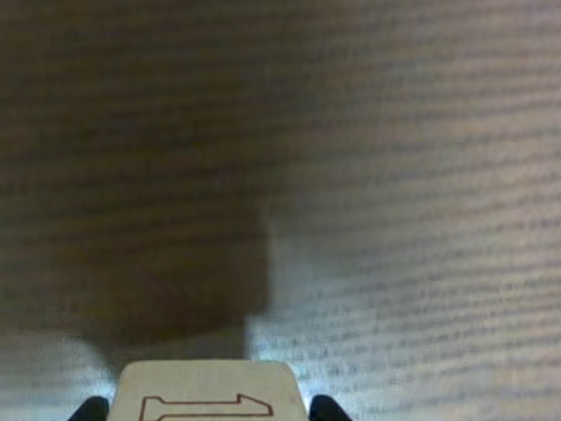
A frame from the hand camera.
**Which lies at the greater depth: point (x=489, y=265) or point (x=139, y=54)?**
I think point (x=489, y=265).

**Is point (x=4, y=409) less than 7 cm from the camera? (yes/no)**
No.

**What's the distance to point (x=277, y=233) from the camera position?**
Its depth is about 11.4 cm.

